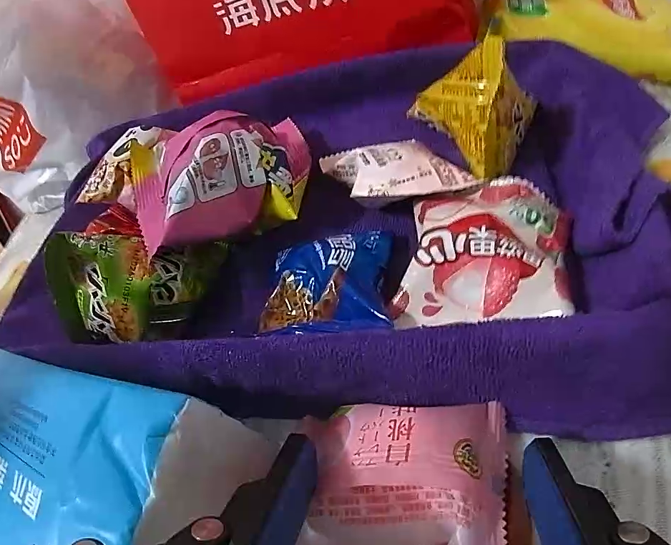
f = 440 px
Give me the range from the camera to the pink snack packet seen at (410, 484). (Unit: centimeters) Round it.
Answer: 10 cm.
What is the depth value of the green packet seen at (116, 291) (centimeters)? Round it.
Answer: 17 cm.
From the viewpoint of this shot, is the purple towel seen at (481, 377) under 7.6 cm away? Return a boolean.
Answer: False
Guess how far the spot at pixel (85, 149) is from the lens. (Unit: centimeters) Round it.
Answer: 33 cm.
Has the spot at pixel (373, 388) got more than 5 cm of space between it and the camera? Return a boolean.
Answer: True
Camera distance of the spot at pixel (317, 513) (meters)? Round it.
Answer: 0.10 m.
